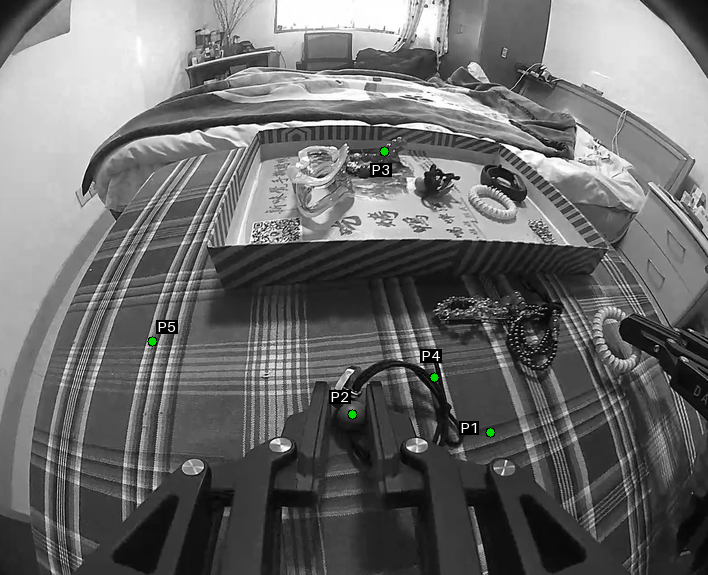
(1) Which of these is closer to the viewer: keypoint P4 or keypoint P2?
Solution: keypoint P2
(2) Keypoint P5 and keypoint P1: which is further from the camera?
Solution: keypoint P5
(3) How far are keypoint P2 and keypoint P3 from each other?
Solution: 10.3 inches
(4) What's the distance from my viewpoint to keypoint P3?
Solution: 11.0 inches
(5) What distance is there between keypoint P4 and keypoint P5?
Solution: 6.5 inches
